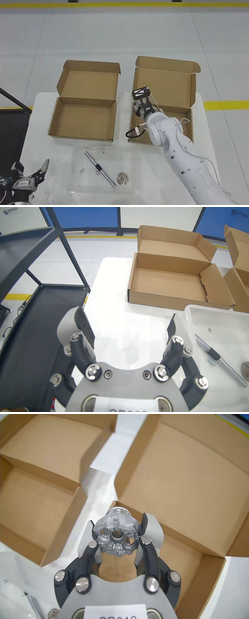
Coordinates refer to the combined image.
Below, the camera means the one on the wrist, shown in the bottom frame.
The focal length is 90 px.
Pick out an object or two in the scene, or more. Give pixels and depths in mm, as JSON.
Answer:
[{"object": "grey metal gear hub", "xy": [116, 535], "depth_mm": 117}]

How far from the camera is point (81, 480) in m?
0.243

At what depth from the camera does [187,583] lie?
25.6 centimetres

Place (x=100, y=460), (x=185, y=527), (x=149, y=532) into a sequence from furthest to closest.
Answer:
(x=100, y=460)
(x=185, y=527)
(x=149, y=532)

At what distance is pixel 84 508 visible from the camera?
295 millimetres

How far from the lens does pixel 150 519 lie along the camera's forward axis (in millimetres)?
109

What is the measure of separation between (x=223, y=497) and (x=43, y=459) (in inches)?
20.38

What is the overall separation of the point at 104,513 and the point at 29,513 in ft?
0.815

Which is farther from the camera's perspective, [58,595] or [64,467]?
[64,467]

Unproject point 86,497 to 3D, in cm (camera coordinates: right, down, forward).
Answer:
(-11.2, -5.1, 29.1)

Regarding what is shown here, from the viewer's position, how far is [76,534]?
0.284 meters

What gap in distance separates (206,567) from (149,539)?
30.0 centimetres

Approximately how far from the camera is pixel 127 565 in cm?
26.3

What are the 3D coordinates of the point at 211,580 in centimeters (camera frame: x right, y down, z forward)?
(23.3, 17.3, 21.9)

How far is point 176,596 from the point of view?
0.060m

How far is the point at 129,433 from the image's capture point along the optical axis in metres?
0.343

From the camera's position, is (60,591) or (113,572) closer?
(60,591)

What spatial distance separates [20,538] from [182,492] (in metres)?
0.492
